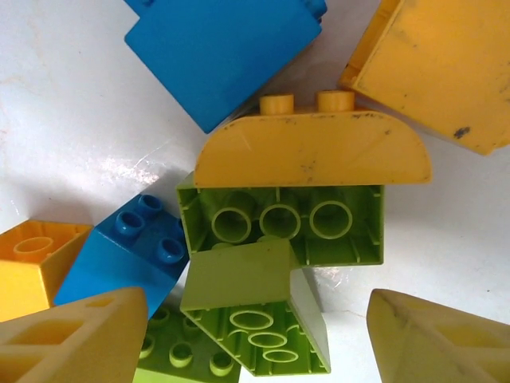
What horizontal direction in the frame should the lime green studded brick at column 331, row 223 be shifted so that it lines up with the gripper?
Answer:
Left
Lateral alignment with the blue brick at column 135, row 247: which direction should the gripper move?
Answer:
Left
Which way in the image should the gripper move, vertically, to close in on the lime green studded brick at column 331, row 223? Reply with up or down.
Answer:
Up
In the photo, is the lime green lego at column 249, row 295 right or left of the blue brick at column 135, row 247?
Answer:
Right
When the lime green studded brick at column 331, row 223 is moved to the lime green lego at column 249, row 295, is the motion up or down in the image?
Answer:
Down
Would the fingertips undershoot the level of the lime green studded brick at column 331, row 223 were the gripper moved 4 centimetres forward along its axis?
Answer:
Nope
